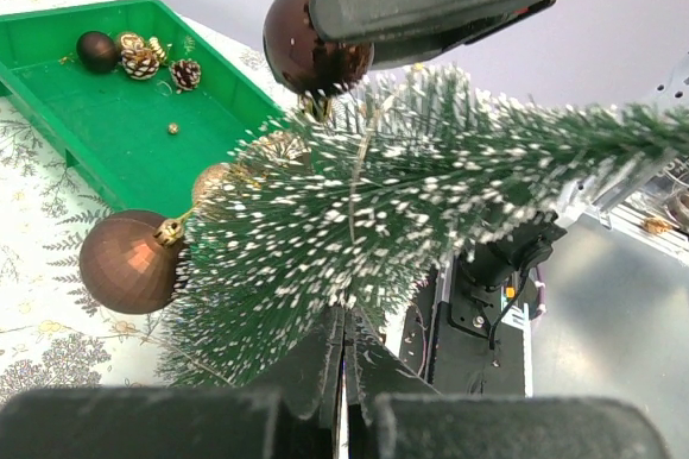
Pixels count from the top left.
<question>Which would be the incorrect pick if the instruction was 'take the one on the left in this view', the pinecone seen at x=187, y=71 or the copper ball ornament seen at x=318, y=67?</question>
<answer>the copper ball ornament</answer>
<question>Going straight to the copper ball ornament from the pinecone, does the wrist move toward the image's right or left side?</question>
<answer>right</answer>
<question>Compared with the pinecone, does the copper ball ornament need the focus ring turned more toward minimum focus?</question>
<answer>yes</answer>
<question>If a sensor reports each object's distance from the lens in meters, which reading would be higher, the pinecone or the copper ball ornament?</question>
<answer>the pinecone</answer>
